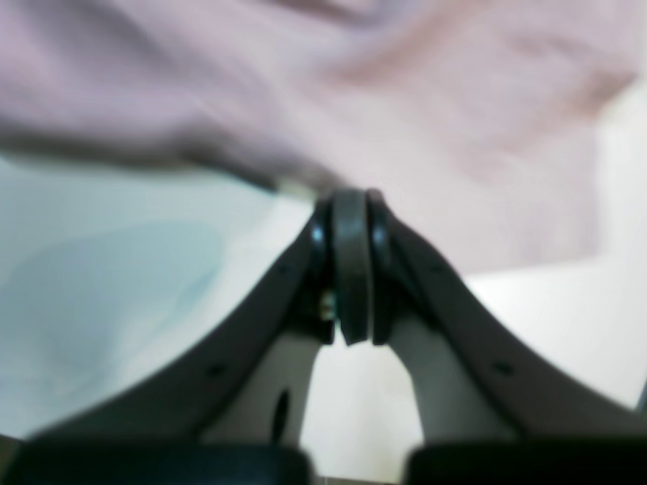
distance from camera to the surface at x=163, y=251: 15cm
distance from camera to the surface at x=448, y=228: 16cm
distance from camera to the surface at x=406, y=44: 15cm
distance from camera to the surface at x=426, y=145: 16cm
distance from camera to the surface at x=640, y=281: 18cm
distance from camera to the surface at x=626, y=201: 18cm
